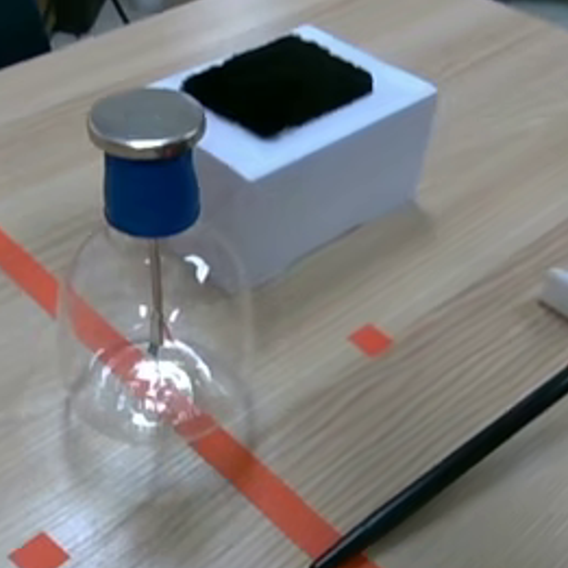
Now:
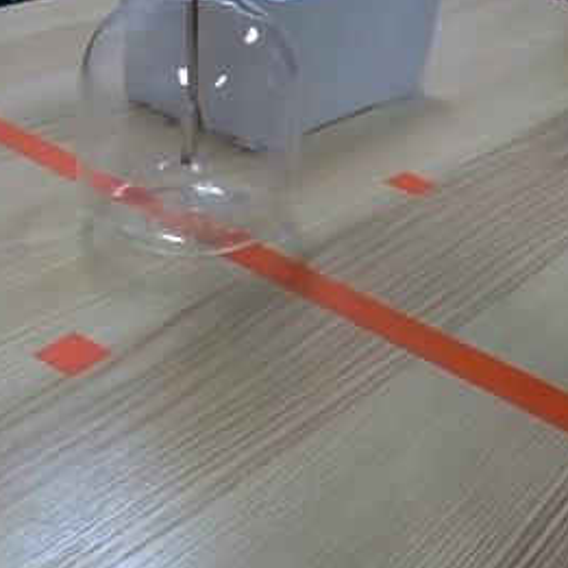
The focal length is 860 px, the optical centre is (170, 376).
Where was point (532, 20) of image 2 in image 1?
[556, 79]
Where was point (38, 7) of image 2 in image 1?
[70, 59]
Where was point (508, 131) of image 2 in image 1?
[484, 262]
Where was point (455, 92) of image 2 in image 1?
[448, 201]
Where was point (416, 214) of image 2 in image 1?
[367, 384]
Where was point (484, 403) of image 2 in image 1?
out of view
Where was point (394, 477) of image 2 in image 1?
out of view
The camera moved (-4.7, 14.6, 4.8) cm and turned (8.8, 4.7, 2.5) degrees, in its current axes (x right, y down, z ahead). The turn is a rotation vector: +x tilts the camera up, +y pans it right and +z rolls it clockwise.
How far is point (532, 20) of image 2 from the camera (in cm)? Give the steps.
Match in image 1: (556, 79)
Lens distortion: small
With the camera's turn undone = (556, 79) rotated by (-8.8, -4.7, -2.5) degrees = (451, 214)
Disparity in y = 214 − 20 = 194 px
Pixels from centre = 214 − 376 = -162 px
Depth = (focal length × move down − pixels from centre × move ahead) / disparity = (860 × 14.6 − (-162) × 4.8) / 194 = (12556 − (-777.6)) / 194 = 13333.6 / 194 = 68.7 cm
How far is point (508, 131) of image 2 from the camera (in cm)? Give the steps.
Match in image 1: (484, 262)
Lens distortion: small
With the camera's turn undone = (484, 262) rotated by (-8.8, -4.7, -2.5) degrees = (401, 384)
Disparity in y = 384 − 131 = 253 px
Pixels from centre = 384 − 376 = 8 px
Depth = (focal length × move down − pixels from centre × move ahead) / disparity = (860 × 14.6 − 8 × 4.8) / 253 = (12556 − 38.4) / 253 = 12517.6 / 253 = 49.5 cm
